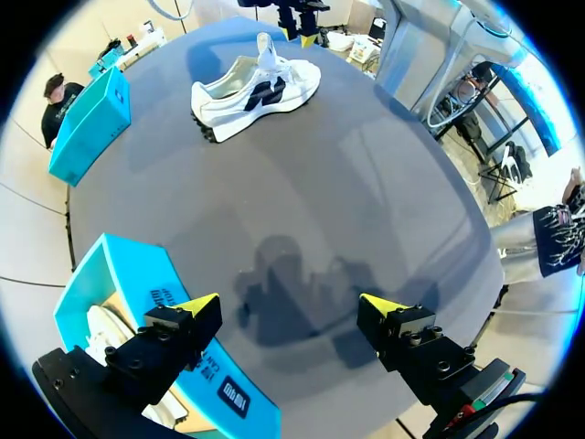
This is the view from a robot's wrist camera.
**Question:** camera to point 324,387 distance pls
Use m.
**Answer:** 0.241

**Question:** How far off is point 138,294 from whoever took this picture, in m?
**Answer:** 0.159

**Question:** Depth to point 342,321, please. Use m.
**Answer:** 0.270

